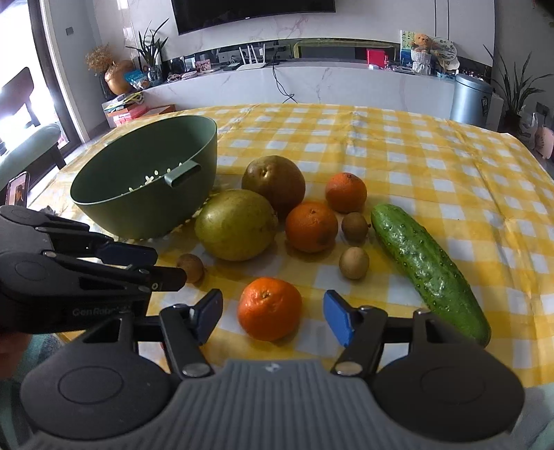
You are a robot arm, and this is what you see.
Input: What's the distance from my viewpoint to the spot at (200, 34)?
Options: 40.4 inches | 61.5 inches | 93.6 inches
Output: 61.5 inches
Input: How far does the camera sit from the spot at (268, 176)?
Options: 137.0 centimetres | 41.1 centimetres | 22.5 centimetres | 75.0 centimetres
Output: 22.5 centimetres
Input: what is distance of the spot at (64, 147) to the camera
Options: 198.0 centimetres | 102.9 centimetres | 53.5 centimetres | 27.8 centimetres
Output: 198.0 centimetres
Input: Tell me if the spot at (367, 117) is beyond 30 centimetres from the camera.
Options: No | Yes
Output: Yes
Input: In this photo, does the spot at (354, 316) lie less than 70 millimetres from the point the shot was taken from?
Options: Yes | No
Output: No
